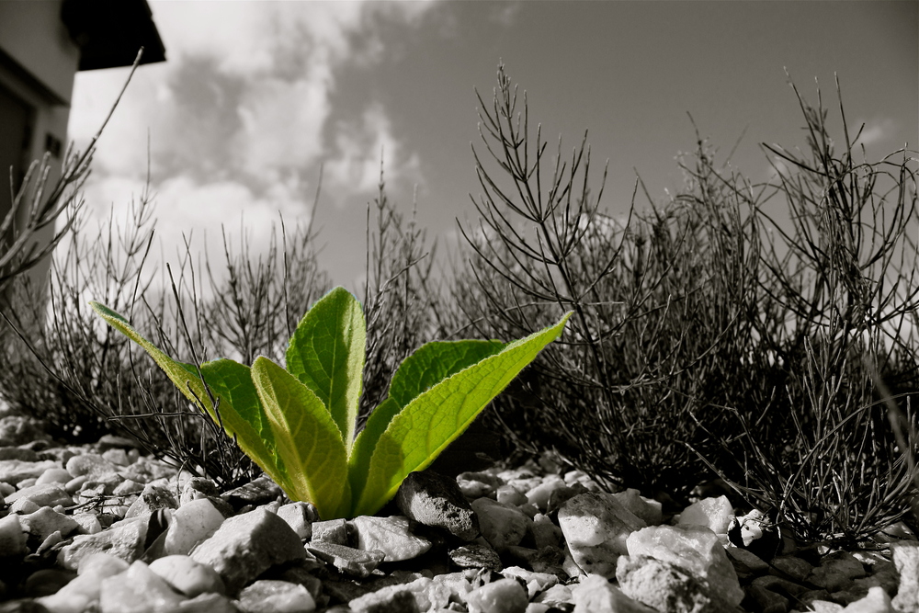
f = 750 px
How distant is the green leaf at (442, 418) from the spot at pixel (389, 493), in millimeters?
Around 62 millimeters, point to point.

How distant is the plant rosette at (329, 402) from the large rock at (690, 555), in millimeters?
Around 230 millimeters, point to point.

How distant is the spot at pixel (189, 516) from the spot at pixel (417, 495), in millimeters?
Around 125 millimeters, point to point.

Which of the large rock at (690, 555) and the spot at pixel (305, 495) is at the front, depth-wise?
It looks like the large rock at (690, 555) is nearer.

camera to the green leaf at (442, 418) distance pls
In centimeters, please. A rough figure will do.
Looks like 43 centimeters.

